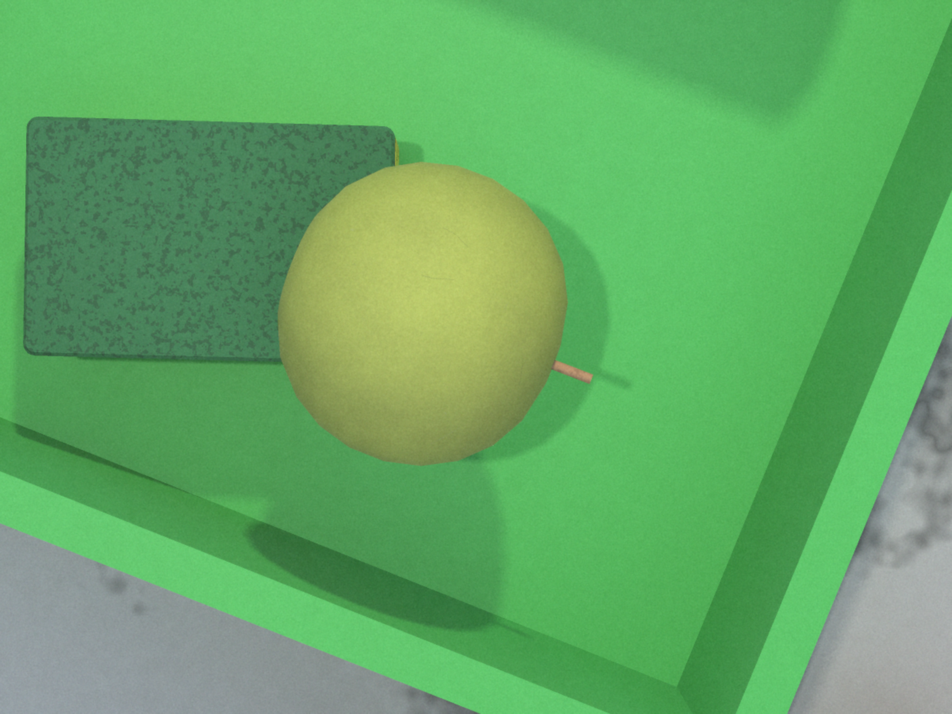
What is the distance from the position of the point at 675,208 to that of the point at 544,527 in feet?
0.34

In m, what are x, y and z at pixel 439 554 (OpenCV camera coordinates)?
(-0.011, 0.059, 0.469)

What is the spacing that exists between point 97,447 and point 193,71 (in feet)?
0.38

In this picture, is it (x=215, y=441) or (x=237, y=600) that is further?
(x=215, y=441)

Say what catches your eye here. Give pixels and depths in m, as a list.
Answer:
- sponge (174, 230): 0.425 m

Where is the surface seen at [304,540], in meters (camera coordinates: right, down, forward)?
(-0.051, 0.054, 0.465)

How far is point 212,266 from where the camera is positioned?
426mm

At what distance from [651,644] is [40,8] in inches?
10.31

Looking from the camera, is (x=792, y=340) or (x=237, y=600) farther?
(x=792, y=340)

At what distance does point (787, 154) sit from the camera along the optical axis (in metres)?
0.47

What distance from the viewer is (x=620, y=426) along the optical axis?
1.538 ft

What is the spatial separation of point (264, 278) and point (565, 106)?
107mm

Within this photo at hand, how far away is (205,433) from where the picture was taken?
46.7 centimetres

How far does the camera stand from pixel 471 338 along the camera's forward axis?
1.170 ft

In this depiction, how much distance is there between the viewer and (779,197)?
0.47 metres

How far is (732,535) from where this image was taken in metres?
0.47

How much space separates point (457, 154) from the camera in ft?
1.52
